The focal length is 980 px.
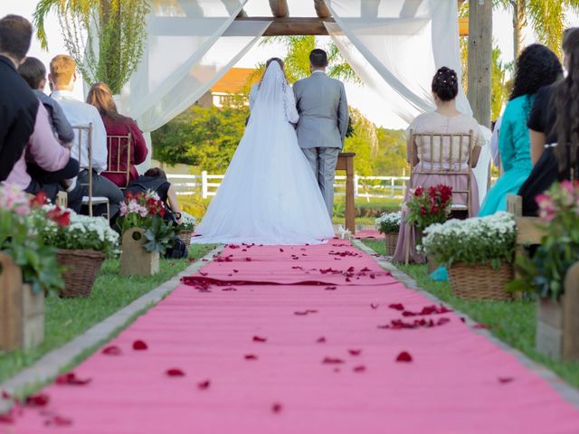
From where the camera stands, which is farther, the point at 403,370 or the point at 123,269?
the point at 123,269

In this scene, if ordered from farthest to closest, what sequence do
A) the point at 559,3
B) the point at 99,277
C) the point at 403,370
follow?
the point at 559,3
the point at 99,277
the point at 403,370

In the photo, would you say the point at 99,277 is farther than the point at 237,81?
No

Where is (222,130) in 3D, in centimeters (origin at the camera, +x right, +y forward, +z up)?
(-232, 3388, 297)

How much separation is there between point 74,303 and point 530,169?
9.14ft

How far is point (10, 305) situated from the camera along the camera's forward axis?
3582mm

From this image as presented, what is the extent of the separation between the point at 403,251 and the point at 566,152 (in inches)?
122

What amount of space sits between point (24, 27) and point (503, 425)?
356 centimetres

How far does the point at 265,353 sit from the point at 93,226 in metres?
2.09

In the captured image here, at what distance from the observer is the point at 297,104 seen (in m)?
11.3

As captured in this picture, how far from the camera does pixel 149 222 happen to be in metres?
6.74

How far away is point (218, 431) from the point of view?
244cm

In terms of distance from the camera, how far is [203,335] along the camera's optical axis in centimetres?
397

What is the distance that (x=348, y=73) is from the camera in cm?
2452

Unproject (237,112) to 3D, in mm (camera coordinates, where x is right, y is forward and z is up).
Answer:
(-1733, 32781, 3481)

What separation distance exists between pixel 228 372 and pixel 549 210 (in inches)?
51.9

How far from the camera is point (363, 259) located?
8320 mm

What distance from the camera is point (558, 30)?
18.9 meters

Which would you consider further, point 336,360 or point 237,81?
point 237,81

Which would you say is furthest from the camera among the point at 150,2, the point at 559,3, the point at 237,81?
the point at 237,81

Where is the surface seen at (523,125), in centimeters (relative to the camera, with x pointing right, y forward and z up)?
(138, 582, 54)

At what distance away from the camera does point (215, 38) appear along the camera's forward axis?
1087 centimetres

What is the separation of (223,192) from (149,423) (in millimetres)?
8361
